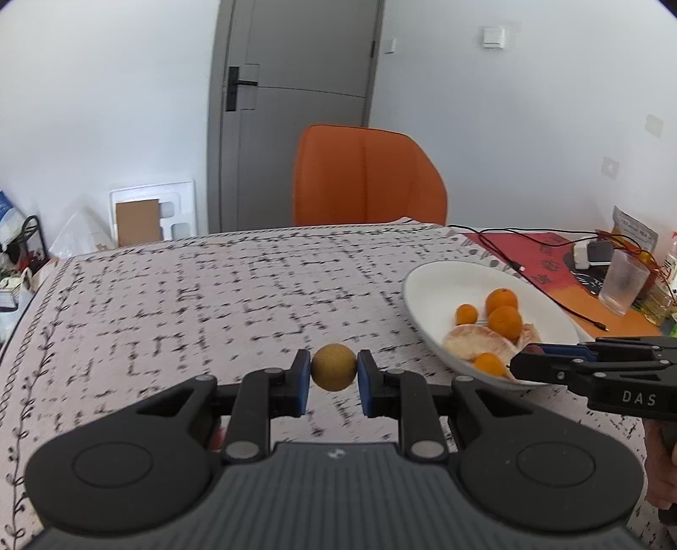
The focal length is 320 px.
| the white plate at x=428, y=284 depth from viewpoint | 33.9 cm |
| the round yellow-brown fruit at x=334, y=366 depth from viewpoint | 13.8 cm |
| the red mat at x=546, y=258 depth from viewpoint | 57.3 cm |
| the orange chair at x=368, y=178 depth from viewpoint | 82.5 cm |
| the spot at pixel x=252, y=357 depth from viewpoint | 24.5 cm |
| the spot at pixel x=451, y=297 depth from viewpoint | 34.7 cm |
